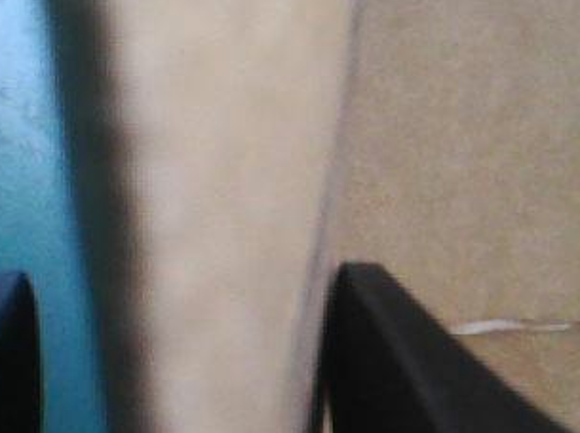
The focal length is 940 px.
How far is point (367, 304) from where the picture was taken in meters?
0.107

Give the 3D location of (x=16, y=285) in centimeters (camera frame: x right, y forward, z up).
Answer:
(-3.2, 11.0, -0.8)

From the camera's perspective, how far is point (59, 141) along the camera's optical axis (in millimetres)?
308

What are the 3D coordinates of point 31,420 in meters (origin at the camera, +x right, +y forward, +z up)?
(-0.031, 0.113, -0.024)

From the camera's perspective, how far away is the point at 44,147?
0.997ft

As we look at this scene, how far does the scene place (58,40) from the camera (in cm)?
31.3

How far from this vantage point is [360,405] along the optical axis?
0.352ft

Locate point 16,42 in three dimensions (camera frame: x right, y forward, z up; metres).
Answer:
(-0.091, 0.303, 0.058)

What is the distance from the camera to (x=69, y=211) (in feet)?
1.003

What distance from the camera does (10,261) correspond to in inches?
11.49

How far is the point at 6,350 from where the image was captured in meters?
0.098

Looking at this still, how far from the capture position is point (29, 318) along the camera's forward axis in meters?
0.110
